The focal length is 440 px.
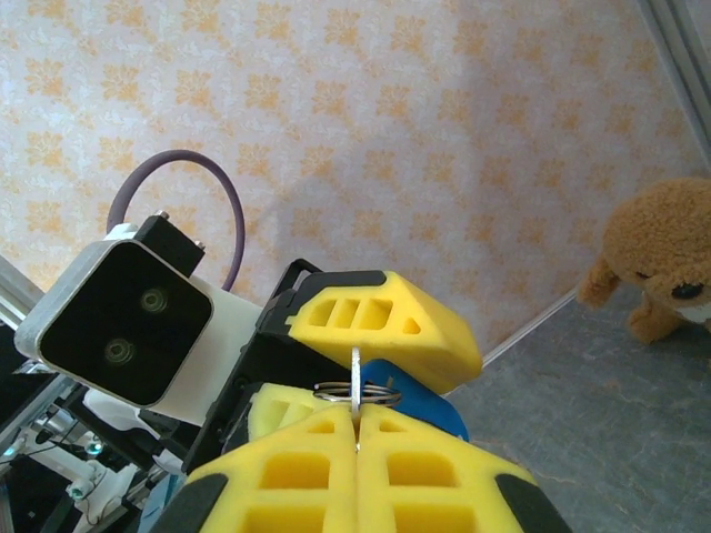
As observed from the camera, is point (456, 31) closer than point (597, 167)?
Yes

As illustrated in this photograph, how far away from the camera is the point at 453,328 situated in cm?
12.1

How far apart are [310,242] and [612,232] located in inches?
16.42

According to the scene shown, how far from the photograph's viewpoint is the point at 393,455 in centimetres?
7.1

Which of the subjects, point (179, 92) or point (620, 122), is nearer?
point (179, 92)

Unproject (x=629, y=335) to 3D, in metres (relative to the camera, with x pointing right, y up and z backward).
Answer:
(0.351, -0.095, -0.561)

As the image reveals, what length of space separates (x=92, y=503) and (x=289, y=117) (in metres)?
1.174

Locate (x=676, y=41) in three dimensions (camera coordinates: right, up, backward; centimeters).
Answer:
(47.9, 33.6, -65.3)

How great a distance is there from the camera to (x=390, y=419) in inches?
3.27

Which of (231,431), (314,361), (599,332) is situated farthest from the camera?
(599,332)

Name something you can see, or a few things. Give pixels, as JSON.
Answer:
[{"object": "thin silvery key", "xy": [356, 376]}, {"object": "blue tag", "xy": [433, 413]}]

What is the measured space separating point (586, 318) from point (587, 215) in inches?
7.94

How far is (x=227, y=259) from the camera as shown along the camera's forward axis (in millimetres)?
674

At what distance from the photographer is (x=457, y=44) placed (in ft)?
2.073

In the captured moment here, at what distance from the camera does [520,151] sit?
2.267 ft

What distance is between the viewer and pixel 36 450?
2.917 ft

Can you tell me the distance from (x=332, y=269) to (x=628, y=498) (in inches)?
18.52

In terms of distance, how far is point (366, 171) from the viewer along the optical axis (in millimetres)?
665
